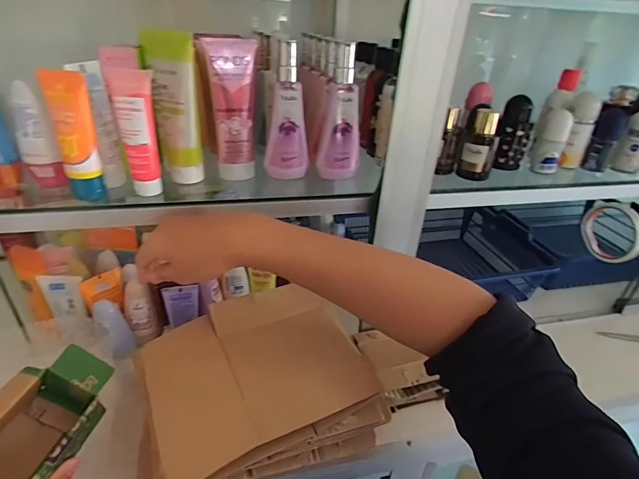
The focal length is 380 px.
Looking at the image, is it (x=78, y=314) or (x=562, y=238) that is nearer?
(x=78, y=314)

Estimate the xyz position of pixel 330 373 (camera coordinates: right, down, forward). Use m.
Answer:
(0.011, 0.137, 0.389)

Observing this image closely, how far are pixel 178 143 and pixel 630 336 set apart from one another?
0.783m

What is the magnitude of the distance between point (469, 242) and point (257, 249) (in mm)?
665

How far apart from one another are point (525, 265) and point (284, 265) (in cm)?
64.4

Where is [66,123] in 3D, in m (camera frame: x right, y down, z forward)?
(-0.245, -0.113, 0.370)

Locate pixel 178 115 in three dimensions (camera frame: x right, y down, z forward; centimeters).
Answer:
(-15.7, -13.8, 42.6)

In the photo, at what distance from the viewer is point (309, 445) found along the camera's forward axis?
0.354 m

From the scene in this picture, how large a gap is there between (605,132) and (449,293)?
43.1 cm

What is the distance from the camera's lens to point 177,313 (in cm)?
53.6

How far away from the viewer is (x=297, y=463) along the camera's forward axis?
364mm

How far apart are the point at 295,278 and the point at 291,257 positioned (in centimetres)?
2.0

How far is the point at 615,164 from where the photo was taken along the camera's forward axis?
1.984 feet

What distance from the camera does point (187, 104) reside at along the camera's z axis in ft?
1.380

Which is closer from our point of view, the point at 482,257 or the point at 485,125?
the point at 485,125

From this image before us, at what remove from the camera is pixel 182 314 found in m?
0.537

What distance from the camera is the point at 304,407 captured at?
0.361m

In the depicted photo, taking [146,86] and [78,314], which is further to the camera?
[78,314]

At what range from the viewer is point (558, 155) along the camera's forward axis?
0.546 metres

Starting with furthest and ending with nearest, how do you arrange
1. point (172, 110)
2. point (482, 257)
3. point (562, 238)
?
point (562, 238)
point (482, 257)
point (172, 110)

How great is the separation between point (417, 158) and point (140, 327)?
1.423ft

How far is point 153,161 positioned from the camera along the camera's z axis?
41.6 cm

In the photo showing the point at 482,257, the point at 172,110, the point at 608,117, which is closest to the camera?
the point at 172,110
